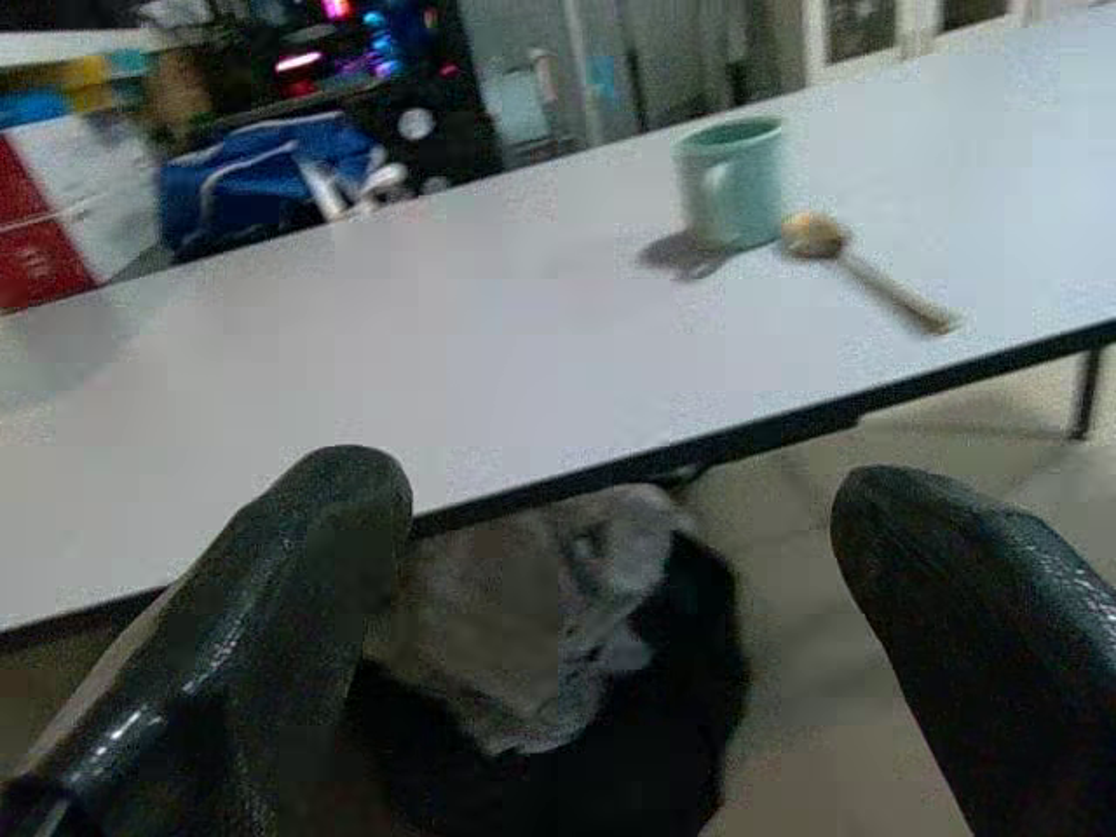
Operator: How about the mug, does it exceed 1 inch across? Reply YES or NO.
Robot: YES
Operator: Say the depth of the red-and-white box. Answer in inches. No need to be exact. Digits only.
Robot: 39
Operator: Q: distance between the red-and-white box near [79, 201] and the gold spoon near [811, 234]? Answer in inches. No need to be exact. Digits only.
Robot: 40
